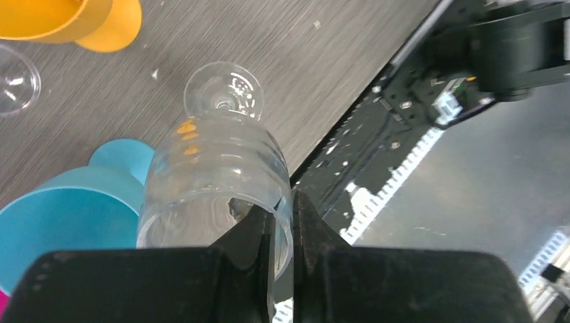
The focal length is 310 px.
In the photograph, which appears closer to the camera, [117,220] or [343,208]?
[117,220]

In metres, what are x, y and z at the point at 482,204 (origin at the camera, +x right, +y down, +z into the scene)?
(0.313, 0.068, 0.490)

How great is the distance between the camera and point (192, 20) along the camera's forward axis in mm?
315

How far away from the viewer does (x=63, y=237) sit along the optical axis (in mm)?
235

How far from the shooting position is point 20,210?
18.6 cm

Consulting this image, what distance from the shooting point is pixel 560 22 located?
0.852ft

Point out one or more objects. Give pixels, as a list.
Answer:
- clear wine glass (210,172)

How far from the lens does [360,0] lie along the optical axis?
35.6 cm

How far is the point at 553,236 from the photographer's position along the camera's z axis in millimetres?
556

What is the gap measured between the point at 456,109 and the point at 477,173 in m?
0.11

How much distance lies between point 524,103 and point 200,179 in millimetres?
533

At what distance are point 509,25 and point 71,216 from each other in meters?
0.40

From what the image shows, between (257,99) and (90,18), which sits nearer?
(90,18)

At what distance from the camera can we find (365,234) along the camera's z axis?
44.0 cm

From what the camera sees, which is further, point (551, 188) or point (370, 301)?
point (551, 188)

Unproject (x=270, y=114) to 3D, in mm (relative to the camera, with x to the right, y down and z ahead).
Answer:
(-16, -54, 361)

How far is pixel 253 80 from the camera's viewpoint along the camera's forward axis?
1.132ft

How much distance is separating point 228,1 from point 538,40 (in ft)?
0.95
